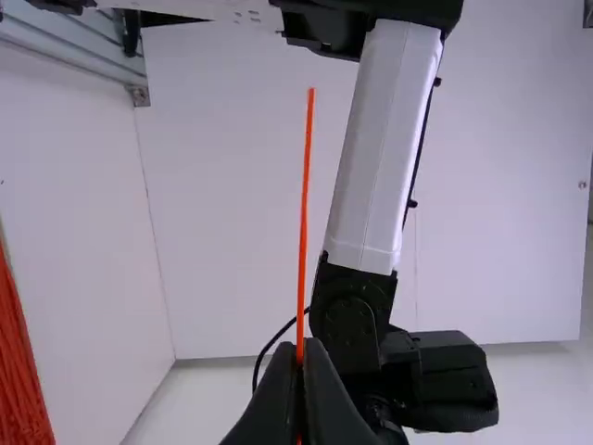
Comparing point column 533, row 286 and point column 533, row 413, the smaller distance from the camera belongs to point column 533, row 413.
The camera's distance to point column 258, row 247 comes out to 843 millimeters.
Measured point to point, point column 326, row 297 and point column 195, row 146 are 637 millimeters apart.
The range from the camera to point column 195, row 146 is 797 millimeters.
Point column 558, row 247 lies at roughly 817 millimeters from the camera.
